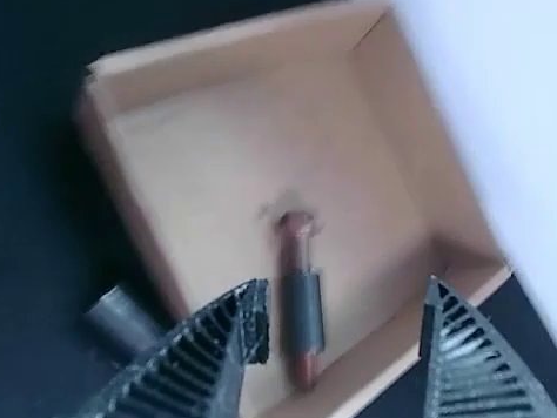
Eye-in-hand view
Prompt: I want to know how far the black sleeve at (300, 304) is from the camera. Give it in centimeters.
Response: 24.3 centimeters

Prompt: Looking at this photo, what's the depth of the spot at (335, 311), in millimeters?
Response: 259 millimeters

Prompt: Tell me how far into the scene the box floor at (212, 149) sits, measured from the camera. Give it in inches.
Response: 9.7 inches

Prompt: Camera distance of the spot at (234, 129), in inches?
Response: 10.1 inches

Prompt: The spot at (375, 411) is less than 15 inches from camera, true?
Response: yes

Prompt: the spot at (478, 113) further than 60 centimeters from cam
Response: no

